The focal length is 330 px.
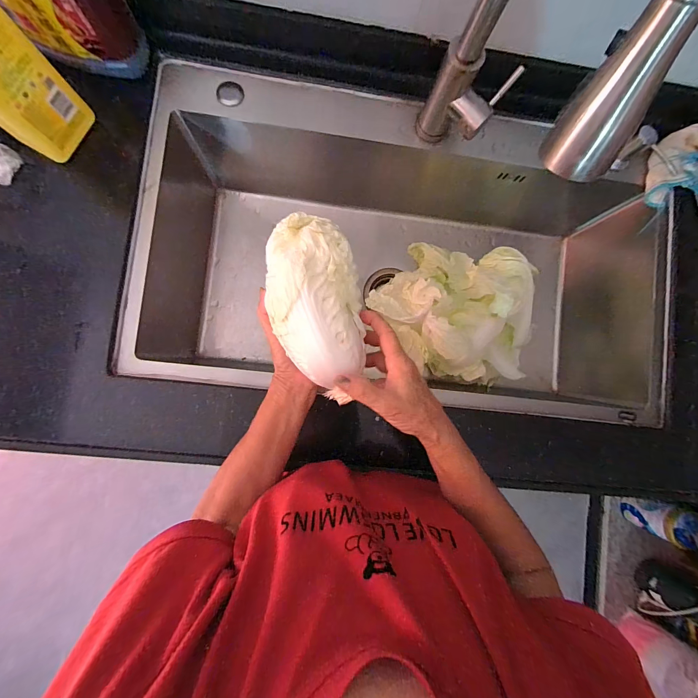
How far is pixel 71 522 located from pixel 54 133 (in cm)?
134.8

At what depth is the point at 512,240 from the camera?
2.255 feet

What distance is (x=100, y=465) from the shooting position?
3.949ft

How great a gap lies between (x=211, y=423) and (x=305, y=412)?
14.0 centimetres

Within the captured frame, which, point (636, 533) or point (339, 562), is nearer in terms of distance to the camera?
point (339, 562)

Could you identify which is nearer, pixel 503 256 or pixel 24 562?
pixel 503 256

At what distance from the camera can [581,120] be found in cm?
22.9

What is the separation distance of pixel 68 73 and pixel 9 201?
0.598ft

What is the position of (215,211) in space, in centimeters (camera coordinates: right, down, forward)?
(-25.7, -26.4, 63.2)

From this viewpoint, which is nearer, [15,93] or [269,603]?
[269,603]

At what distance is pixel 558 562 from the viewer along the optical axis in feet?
4.481

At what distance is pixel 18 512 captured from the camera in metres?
1.165

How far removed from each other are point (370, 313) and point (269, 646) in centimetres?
27.4

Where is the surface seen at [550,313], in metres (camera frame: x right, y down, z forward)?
(0.422, -0.074, 0.687)

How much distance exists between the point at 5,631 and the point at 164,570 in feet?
5.291

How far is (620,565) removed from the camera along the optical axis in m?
1.298

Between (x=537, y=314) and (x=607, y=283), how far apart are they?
0.130 m

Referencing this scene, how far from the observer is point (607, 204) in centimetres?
58.8

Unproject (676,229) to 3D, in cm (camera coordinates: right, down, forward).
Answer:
(51.6, -18.8, 51.8)

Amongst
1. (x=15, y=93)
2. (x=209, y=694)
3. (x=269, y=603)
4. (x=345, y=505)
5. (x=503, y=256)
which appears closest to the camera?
(x=209, y=694)

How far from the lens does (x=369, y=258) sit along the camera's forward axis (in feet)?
2.342

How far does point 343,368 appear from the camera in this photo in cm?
32.2

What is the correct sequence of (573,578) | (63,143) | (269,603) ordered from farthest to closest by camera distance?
(573,578), (63,143), (269,603)
